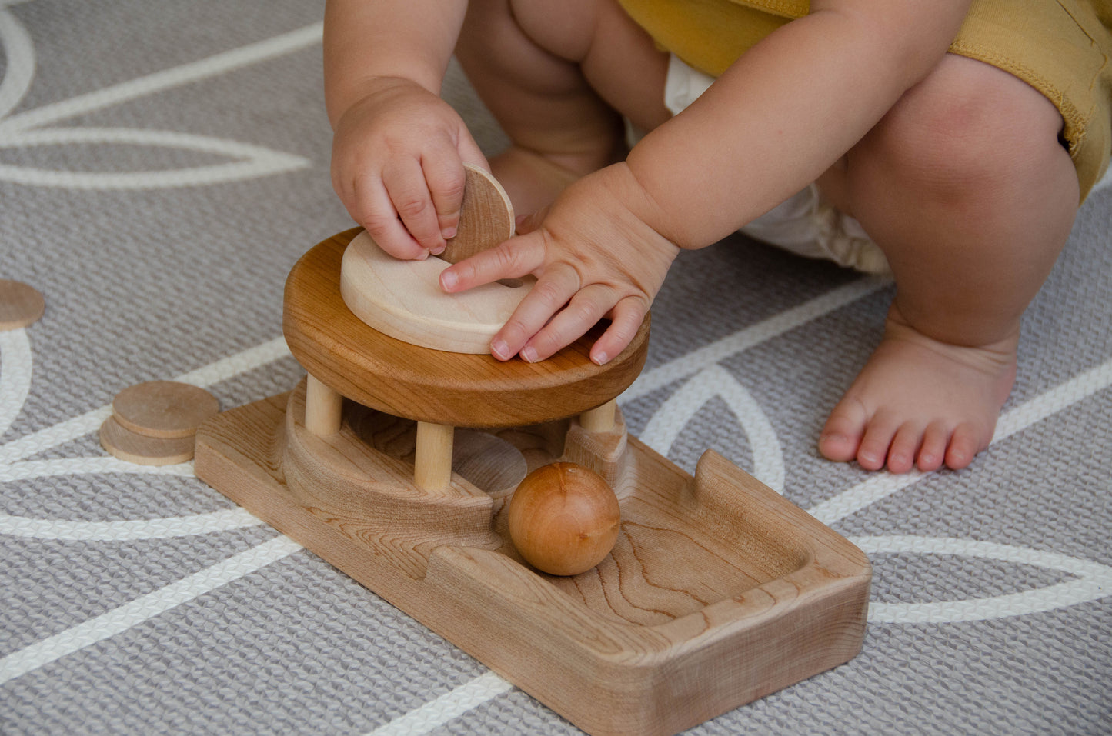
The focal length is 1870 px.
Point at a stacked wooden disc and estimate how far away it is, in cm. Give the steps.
Location: (157, 423)
Opposite edges: (100, 443), (217, 401)
Apparent span = sqrt((217 - 100)**2 + (443 - 401)**2) = 124 px
True span ~ 5.4 cm
Depth = focal length * true span / apparent span = 1870 * 5.4 / 124 = 81.4 cm
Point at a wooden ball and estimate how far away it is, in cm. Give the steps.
Location: (564, 518)
Opposite edges: (534, 471), (592, 566)
Apparent span = sqrt((592 - 534)**2 + (566 - 471)**2) = 111 px
True span ~ 4.3 cm
Depth = focal length * true span / apparent span = 1870 * 4.3 / 111 = 72.4 cm
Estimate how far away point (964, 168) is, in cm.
81.2
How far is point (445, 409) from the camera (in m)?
0.71
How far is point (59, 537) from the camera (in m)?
0.76
